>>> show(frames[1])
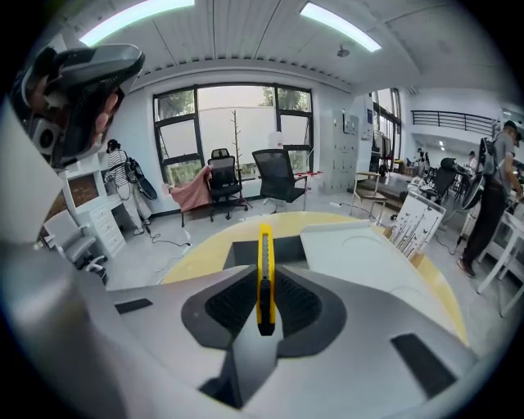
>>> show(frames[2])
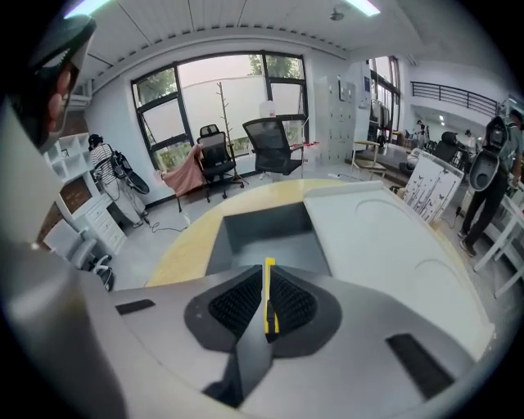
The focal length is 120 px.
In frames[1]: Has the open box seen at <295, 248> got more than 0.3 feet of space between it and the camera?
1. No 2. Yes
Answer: 2. Yes
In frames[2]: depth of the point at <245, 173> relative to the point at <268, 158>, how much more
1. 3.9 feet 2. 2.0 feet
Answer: 1. 3.9 feet
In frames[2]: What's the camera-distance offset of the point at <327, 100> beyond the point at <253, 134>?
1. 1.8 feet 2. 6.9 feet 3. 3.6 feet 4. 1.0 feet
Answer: 1. 1.8 feet
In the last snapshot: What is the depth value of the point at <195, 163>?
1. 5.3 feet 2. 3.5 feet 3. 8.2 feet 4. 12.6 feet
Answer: 1. 5.3 feet
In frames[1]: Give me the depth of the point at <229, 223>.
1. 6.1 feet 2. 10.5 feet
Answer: 1. 6.1 feet
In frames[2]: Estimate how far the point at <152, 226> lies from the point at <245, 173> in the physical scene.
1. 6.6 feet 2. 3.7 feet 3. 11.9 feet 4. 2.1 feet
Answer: 1. 6.6 feet
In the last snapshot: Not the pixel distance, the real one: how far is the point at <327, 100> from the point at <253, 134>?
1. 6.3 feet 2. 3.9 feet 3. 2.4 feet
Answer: 1. 6.3 feet
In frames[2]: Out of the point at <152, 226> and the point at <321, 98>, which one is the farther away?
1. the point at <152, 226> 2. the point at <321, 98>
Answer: 2. the point at <321, 98>
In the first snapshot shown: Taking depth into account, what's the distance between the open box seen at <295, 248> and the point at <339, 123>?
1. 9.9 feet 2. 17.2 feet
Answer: 1. 9.9 feet
